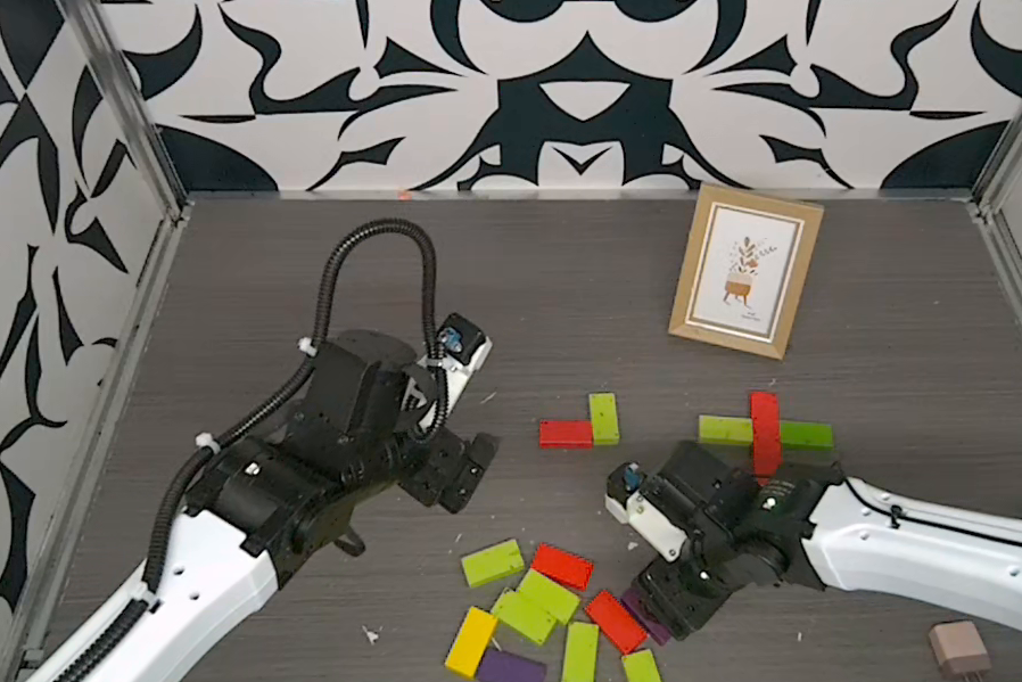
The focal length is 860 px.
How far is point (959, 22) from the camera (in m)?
1.067
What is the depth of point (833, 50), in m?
1.102
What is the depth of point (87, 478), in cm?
101.6
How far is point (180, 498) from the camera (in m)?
0.521
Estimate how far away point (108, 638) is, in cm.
44.8
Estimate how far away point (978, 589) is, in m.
0.509
